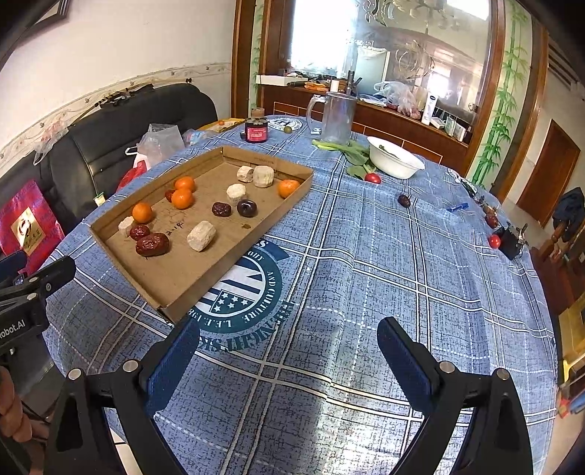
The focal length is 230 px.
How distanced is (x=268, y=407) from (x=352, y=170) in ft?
1.494

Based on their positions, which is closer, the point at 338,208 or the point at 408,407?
the point at 408,407

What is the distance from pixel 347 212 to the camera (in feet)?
1.137

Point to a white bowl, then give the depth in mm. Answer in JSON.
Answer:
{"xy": [395, 160], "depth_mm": 431}

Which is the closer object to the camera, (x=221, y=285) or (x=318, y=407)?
(x=318, y=407)

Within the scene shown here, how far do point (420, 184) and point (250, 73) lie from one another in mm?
1457

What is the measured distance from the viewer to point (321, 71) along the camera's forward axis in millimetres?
1115

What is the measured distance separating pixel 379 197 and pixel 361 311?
9.91 inches

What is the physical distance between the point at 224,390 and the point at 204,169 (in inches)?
14.85

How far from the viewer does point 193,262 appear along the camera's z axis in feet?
0.808

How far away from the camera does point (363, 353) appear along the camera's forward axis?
0.623 ft

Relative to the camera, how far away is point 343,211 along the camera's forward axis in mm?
349

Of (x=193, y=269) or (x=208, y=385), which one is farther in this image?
(x=193, y=269)

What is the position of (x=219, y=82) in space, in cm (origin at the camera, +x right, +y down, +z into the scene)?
(-54.1, -119.7, 137.6)

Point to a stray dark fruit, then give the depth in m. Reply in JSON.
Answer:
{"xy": [404, 200], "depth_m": 0.389}

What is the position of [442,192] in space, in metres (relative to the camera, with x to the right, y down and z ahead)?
(0.373, -0.120, 0.473)

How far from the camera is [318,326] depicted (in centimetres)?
20.3

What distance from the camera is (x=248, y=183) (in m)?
0.382

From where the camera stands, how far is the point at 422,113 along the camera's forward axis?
2.760 feet
